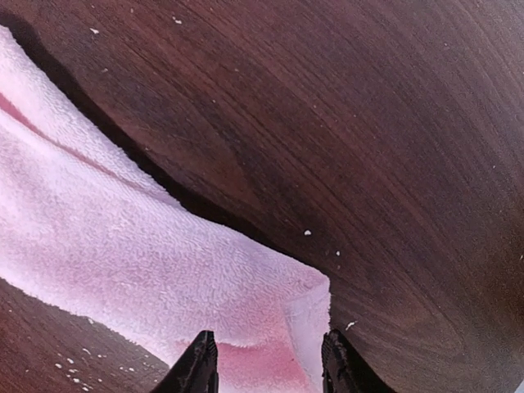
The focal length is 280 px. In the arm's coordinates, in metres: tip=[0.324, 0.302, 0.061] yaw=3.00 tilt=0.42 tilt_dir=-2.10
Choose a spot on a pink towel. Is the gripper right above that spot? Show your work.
Pink towel: pixel (99, 243)
Where the gripper would land: (262, 317)
Error right in the image: about -0.068 m
Error up in the image: about 0.035 m
Image right, in the arm's axes = (cos(yaw), sin(yaw)) = (cos(3.00), sin(3.00)) = (-0.990, 0.141)
Image up, in the arm's axes = (-sin(yaw), cos(yaw)) = (-0.141, -0.990)
Move = error right * image right + error up * image up = -0.068 * (-0.990, 0.141) + 0.035 * (-0.141, -0.990) = (0.062, -0.044) m
New position = tip + move = (0.324, 0.302) + (0.062, -0.044) = (0.386, 0.258) m
Distance to move = sqrt(0.062^2 + (-0.044)^2) = 0.076 m
Lined up (within 0.02 m)? 0.076 >= 0.02, so no
